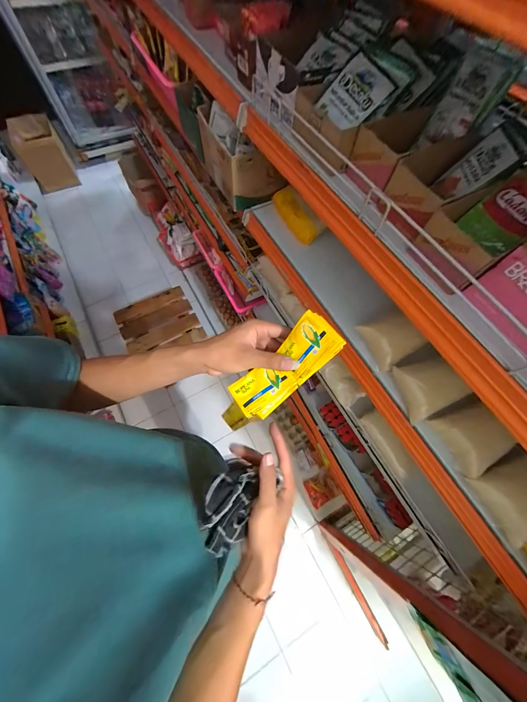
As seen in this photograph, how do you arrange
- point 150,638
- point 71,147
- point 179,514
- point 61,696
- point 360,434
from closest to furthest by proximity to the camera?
point 61,696 < point 150,638 < point 179,514 < point 360,434 < point 71,147

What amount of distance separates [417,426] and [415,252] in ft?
0.90

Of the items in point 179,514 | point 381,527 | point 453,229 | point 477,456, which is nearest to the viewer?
point 453,229

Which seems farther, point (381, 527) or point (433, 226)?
point (381, 527)

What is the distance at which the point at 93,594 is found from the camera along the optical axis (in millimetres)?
197

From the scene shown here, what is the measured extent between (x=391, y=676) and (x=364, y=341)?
168.1cm

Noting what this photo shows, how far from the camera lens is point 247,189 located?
58.2 cm

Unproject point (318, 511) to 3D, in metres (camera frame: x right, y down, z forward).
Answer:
(0.258, 0.750, 1.186)

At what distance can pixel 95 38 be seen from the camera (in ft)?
4.90

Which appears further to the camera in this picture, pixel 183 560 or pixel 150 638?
pixel 183 560

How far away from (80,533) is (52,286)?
1.93m

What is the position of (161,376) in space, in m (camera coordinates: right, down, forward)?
(-0.144, 0.036, 0.357)

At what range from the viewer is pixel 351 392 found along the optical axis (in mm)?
552

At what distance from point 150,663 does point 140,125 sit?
2.21 meters

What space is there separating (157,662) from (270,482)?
0.552ft

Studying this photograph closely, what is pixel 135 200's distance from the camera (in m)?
1.99

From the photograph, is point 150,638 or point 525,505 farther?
point 525,505

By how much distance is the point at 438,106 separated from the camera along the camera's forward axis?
0.33 meters

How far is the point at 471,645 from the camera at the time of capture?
1.243ft

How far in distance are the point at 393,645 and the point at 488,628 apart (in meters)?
1.16

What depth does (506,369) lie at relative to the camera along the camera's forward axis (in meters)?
0.25

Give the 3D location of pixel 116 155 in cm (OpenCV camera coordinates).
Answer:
(-118.8, -157.8, 204.9)

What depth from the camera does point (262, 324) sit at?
1.107 ft
